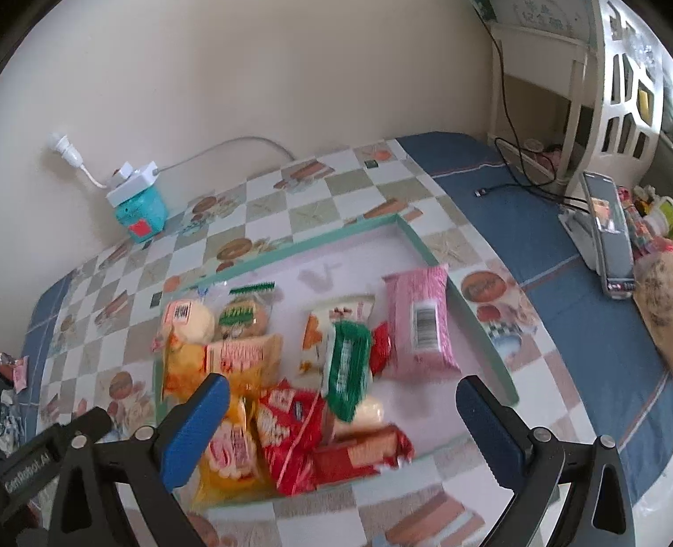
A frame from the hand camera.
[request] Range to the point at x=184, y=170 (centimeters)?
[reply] 43.4cm
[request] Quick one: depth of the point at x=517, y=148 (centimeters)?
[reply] 42.9cm
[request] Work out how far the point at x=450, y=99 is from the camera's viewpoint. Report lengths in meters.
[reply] 0.448m
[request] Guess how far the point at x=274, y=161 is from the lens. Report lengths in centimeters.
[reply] 48.4cm
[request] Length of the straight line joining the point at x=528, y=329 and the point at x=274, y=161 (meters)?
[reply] 0.488m
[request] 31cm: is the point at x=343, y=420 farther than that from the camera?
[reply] no
